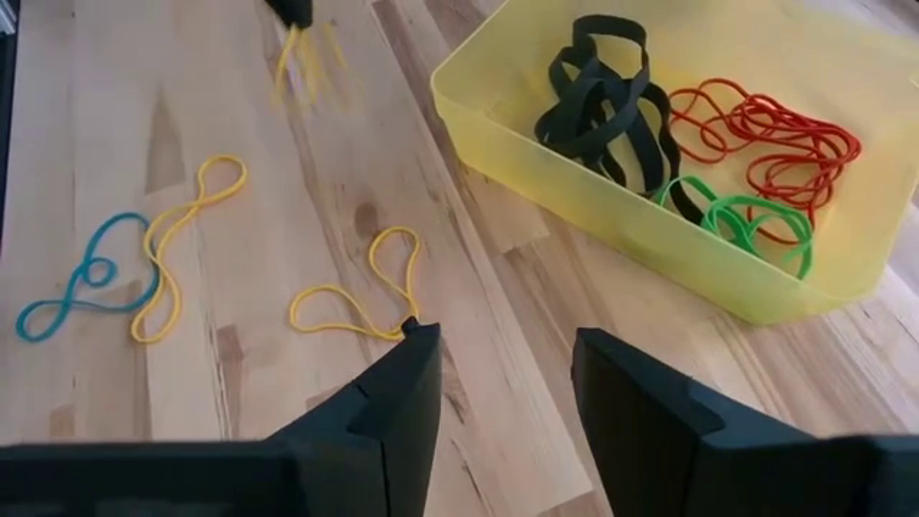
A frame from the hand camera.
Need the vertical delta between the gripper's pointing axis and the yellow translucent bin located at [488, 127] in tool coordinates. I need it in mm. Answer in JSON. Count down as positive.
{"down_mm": -32}

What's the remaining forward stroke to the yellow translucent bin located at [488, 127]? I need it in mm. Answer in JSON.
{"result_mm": 188}

